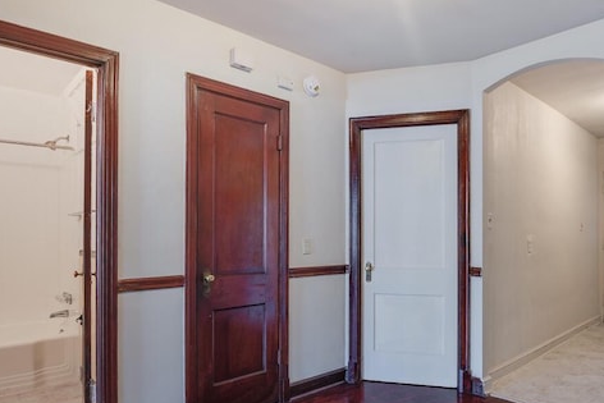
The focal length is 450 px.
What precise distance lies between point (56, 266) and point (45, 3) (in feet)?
8.76

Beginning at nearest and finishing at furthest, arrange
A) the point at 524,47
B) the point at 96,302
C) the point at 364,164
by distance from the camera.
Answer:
the point at 96,302
the point at 524,47
the point at 364,164

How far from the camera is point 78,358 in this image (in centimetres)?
366

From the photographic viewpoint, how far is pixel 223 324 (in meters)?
2.81

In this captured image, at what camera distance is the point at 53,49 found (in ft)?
7.36

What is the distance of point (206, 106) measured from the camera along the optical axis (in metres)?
2.79

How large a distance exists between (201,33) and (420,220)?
2.02 metres

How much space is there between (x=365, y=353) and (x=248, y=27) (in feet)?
8.33

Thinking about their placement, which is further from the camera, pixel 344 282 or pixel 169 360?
pixel 344 282

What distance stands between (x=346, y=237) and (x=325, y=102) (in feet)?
3.48

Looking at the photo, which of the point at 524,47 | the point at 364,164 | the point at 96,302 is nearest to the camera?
the point at 96,302

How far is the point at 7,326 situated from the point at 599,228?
6778 millimetres

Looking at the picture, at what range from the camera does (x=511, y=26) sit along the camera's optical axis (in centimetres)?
279

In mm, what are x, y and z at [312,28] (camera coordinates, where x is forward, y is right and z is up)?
(2896, 73, 1076)

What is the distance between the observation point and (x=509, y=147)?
3720 millimetres

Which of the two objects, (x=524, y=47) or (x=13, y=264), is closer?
(x=524, y=47)

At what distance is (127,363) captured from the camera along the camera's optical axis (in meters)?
2.39

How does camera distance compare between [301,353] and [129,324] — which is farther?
[301,353]

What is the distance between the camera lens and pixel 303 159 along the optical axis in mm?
3342

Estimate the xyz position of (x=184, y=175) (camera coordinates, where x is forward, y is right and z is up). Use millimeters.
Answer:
(2658, -673, 144)

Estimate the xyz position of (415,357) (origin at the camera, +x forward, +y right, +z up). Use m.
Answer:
(3.41, 0.89, -1.22)

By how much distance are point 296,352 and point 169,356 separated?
3.23 ft

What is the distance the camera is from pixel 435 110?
3.43m
